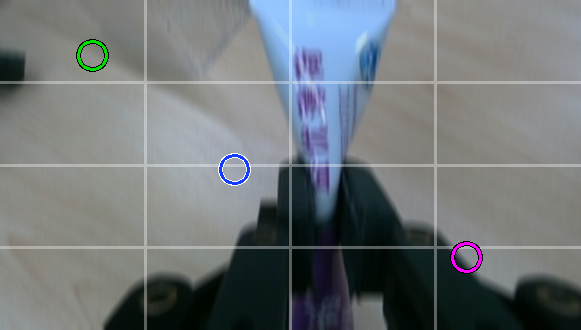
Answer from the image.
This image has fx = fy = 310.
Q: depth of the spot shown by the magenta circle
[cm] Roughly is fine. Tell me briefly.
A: The camera is 17 cm from the spot shown by the magenta circle.
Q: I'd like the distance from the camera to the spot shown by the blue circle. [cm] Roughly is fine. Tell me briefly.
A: It's 20 cm away.
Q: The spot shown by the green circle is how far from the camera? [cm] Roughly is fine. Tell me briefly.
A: Close to 24 cm.
